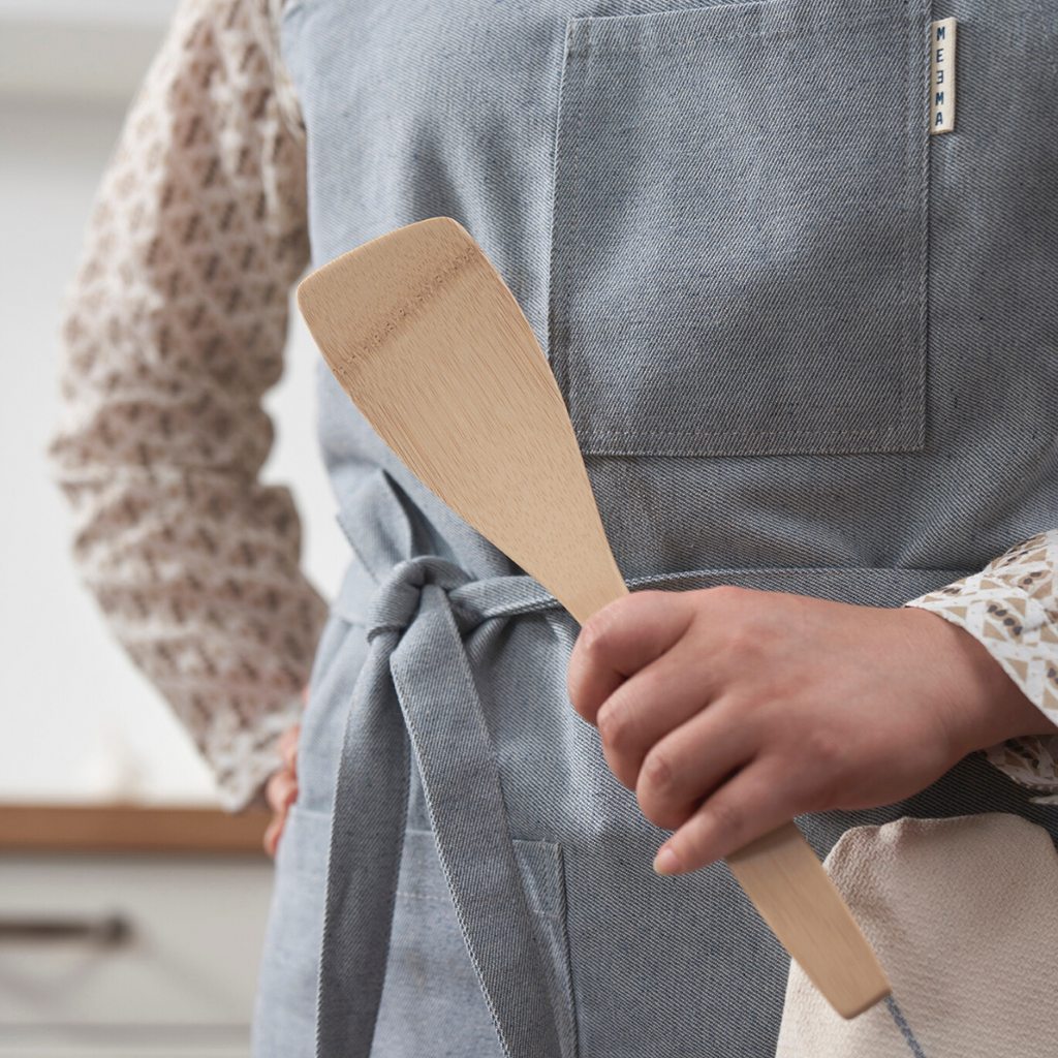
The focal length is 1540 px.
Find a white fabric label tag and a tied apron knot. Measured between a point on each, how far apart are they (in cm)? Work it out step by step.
White fabric label tag: pixel (941, 76), depth ≈ 51.5 cm
Tied apron knot: pixel (408, 592), depth ≈ 59.1 cm
Offset in the image plane ≈ 25.5 cm
Depth offset = 59.1 − 51.5 = 7.6 cm
Distance = √(offset in the image plane² + depth offset²) = √(25.5² + 7.6²) = 26.6 cm
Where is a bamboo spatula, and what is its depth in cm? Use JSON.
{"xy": [526, 497], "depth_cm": 49.3}
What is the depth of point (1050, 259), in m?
0.52
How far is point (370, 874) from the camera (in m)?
0.57
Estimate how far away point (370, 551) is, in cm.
63.4
